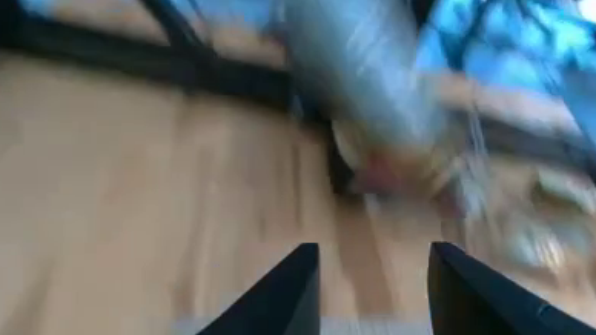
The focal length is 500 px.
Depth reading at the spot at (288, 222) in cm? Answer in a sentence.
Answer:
The camera is separated from the spot at (288, 222) by 45.3 centimetres.
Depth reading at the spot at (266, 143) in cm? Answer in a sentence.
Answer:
The camera is separated from the spot at (266, 143) by 52.0 centimetres.
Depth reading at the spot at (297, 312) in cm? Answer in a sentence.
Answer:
The camera is separated from the spot at (297, 312) by 7.3 centimetres.
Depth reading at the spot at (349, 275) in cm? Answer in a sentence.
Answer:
The camera is separated from the spot at (349, 275) by 42.9 centimetres.
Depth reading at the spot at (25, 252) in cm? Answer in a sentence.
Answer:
The camera is separated from the spot at (25, 252) by 37.5 centimetres.
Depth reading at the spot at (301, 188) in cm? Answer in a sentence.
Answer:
The camera is separated from the spot at (301, 188) by 48.8 centimetres.
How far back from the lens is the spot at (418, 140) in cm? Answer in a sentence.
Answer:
The z-distance from the camera to the spot at (418, 140) is 43.4 centimetres.
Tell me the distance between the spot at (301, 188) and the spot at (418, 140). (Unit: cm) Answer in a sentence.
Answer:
The straight-line distance between the spot at (301, 188) and the spot at (418, 140) is 12.3 centimetres.
